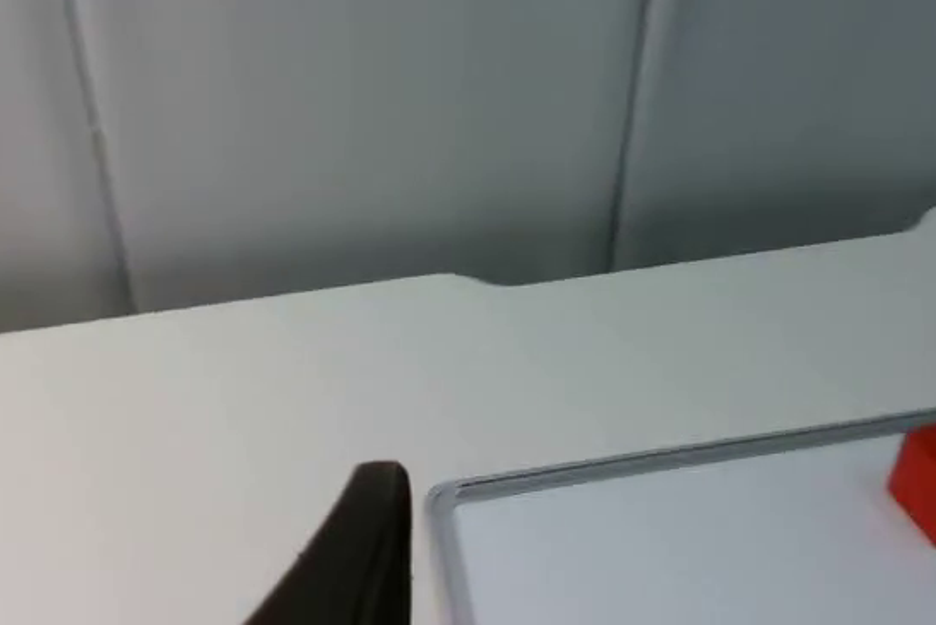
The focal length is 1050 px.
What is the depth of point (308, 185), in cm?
80.8
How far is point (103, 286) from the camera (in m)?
0.828
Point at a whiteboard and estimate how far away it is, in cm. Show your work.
Pixel: (794, 535)
Opposite edges: (450, 527), (912, 527)
Apparent size = 912 − 450 = 462 px
Actual size ≈ 26.4 cm
Distance from the camera = focal length × actual size ÷ apparent size = 1050 × 26.4 ÷ 462 = 60.0 cm
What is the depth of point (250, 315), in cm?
78.4
